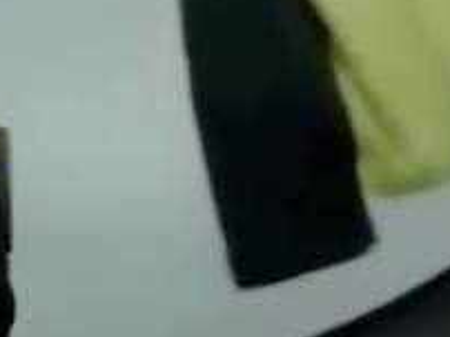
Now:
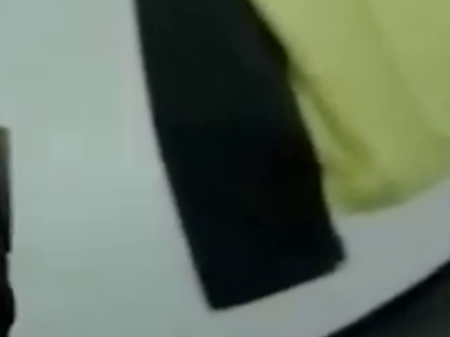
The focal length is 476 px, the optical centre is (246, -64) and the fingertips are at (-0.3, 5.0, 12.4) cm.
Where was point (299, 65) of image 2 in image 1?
[341, 45]
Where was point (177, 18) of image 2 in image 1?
out of view
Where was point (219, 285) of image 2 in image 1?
[249, 265]
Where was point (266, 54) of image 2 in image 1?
[309, 32]
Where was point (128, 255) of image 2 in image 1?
[157, 234]
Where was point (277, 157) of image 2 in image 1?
[317, 138]
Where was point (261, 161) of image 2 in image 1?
[302, 142]
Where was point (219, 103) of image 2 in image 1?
[262, 79]
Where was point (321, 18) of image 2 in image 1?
out of view
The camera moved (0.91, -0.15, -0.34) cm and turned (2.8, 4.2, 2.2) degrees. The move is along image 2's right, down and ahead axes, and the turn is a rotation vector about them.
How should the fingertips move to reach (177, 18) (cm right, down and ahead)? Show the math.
Same point in image 1: out of view, so can't triangulate
Depth ~ 36.2 cm
Right of the camera ~ -5.4 cm
Down from the camera ~ 6.4 cm
Offset = (right, down, depth) - fingertips = (-5.4, 6.4, 36.2) - (-0.3, 5.0, 12.4) = (-5.1, 1.4, 23.8) cm
Would the fingertips close on that exact spot? no
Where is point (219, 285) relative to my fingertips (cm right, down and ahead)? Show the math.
Same point in image 1: (249, 265)
Lens distortion: too large to triangulate
Depth ~ 22.2 cm
Right of the camera ~ -1.6 cm
Down from the camera ~ 20.4 cm
Offset = (right, down, depth) - fingertips = (-1.6, 20.4, 22.2) - (-0.3, 5.0, 12.4) = (-1.3, 15.4, 9.8) cm
Would the fingertips close on that exact spot? no
